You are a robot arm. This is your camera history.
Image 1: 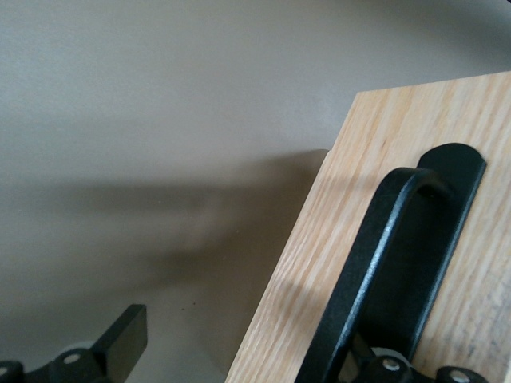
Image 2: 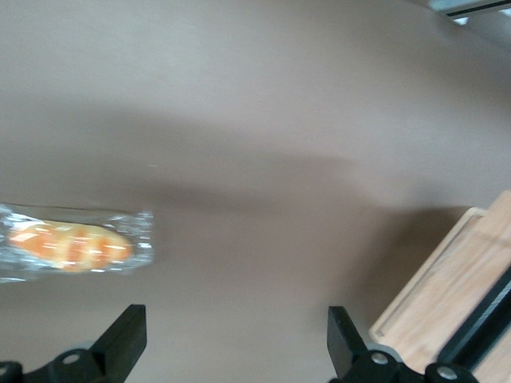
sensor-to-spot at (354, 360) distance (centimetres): 11
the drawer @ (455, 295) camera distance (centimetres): 56
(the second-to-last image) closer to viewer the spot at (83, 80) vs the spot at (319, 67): spot at (83, 80)
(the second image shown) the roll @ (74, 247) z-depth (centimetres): 39
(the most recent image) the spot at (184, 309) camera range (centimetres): 49
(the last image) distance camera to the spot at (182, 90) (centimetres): 39
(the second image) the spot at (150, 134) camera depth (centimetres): 40
